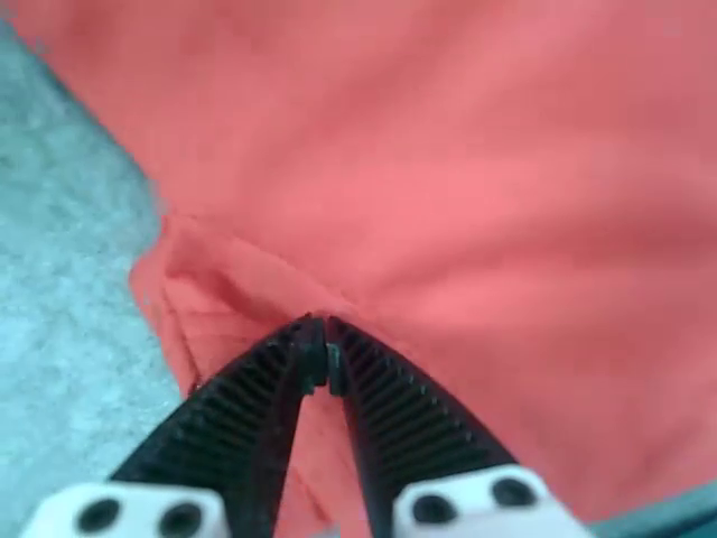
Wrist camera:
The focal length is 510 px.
Quick one: depth of the surface at column 500, row 55? Tell me briefly.

Somewhere near 11.5 centimeters.

From this vantage point, how far off is the surface at column 166, row 158? Tell me briefly.

Around 11.5 centimeters.

Kindly provide the distance between the surface at column 500, row 55 and the surface at column 610, row 408. Tell me briefly.

approx 10.2 centimeters

Using depth, how far is the surface at column 166, row 158 from the surface at column 304, row 114? Tell me briefly.

Around 3.3 centimeters, point to point.

How far away does the surface at column 610, row 408 sit from the point where this was shot? Tell me briefly.

Close to 14.7 centimeters.

The surface at column 383, row 50 — depth? Answer in a sentence.

The depth is 11.3 centimeters.

Is the surface at column 476, row 77 less than 20 centimeters out from the lens? Write 1 for yes and 0 for no.

1

depth of the surface at column 304, row 114
Tell me briefly.

Depth: 11.6 centimeters.

